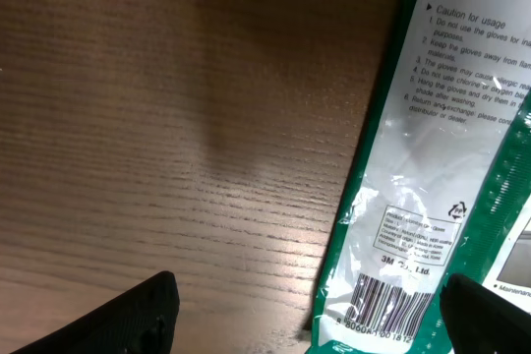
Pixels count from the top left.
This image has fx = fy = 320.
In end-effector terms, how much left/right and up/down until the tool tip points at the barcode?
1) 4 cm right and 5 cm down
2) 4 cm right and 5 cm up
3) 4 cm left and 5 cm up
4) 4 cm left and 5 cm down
1
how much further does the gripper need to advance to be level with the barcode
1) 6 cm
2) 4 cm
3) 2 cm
2
